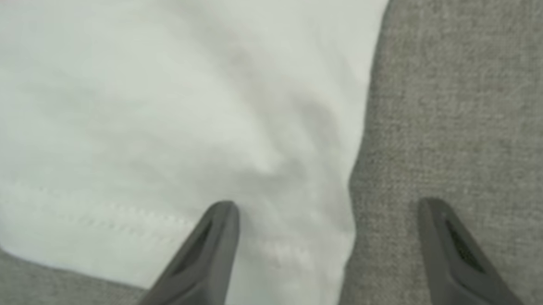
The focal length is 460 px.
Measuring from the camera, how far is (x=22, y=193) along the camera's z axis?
0.143 m

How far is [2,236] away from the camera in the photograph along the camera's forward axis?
0.475ft

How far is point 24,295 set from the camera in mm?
144

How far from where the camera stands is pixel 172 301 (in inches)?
2.98
